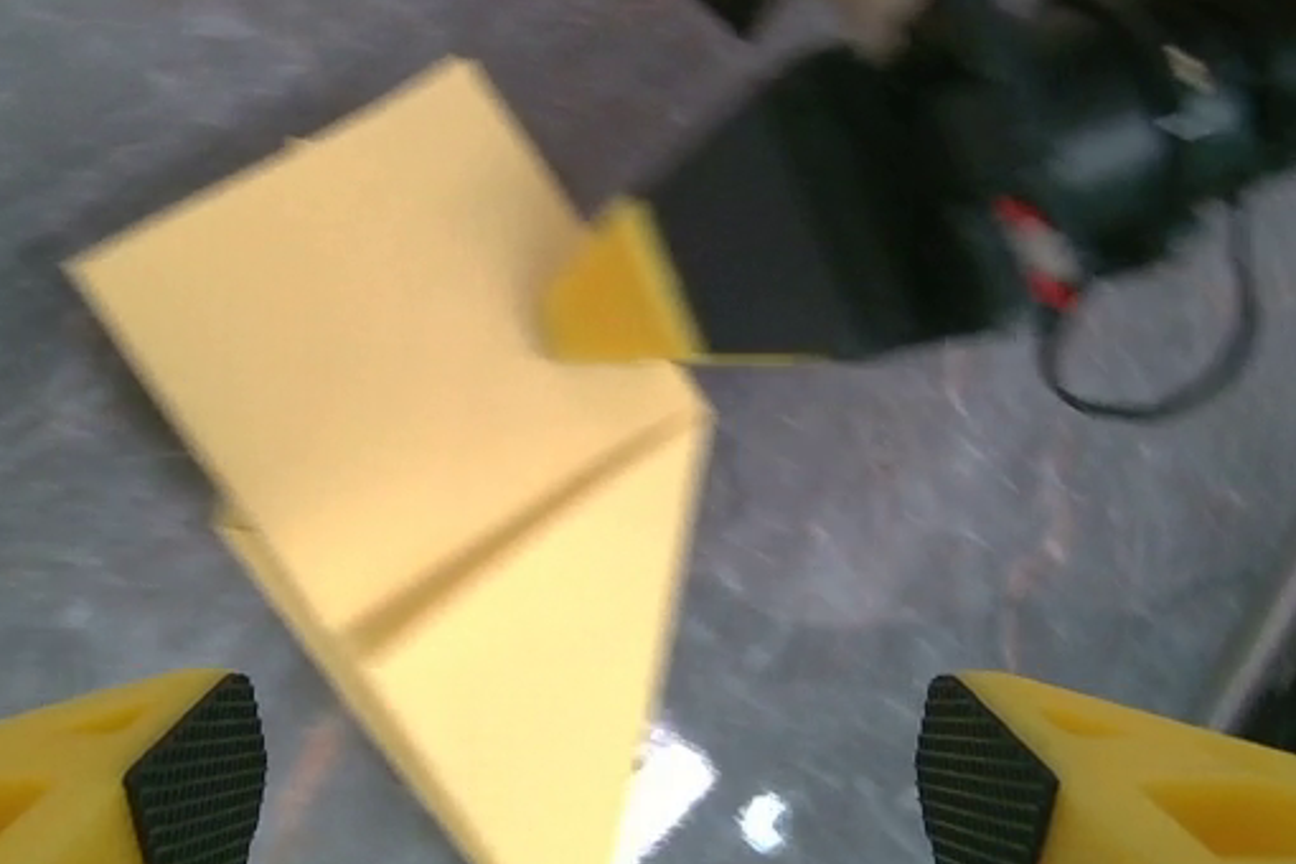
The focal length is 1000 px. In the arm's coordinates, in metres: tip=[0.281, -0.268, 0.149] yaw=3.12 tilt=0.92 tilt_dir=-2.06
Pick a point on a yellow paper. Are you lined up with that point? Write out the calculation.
Yellow paper: at (463, 509)
Going straight down, the gripper lands at: (258, 708)
Offset right in the image: about 0.032 m
Offset up in the image: about 0.040 m
Image right, in the arm's axes = (cos(yaw), sin(yaw)) = (cos(3.12), sin(3.12)) = (-1.000, 0.022)
Image up, in the arm's axes = (-sin(yaw), cos(yaw)) = (-0.022, -1.000)
Move = offset right * image right + offset up * image up = 0.032 * (-1.000, 0.022) + 0.040 * (-0.022, -1.000) = (-0.033, -0.039) m
New position = tip + move = (0.281, -0.268) + (-0.033, -0.039) = (0.248, -0.307) m
Length of the move = sqrt((-0.033)^2 + (-0.039)^2) = 0.051 m
Lined up (within 0.02 m)? 0.051 >= 0.02, so no
